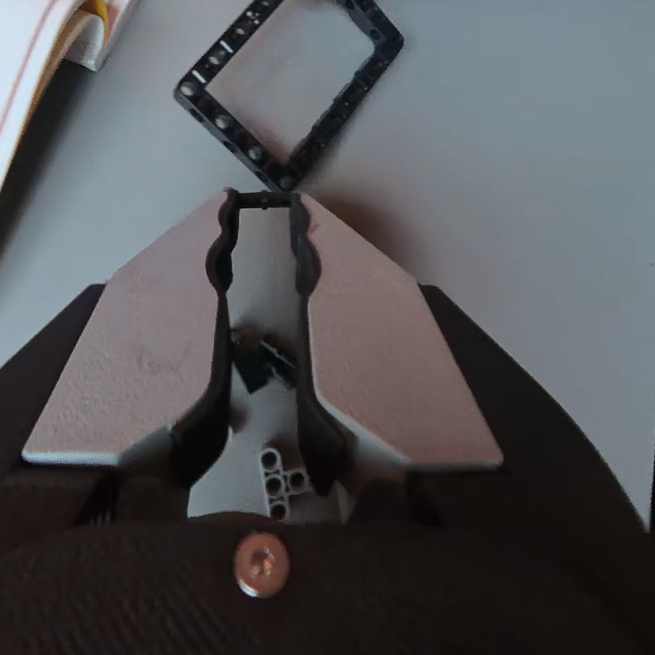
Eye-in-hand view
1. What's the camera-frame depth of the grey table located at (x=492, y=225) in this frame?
~19.7 cm
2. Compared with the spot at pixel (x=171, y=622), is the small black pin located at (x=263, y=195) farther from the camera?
yes
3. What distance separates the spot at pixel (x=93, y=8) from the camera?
~14.4 cm
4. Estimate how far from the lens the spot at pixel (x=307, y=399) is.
~7.6 cm
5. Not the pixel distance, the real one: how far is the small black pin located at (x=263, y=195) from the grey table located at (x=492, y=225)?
~10.5 cm
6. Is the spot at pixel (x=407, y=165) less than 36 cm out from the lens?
yes
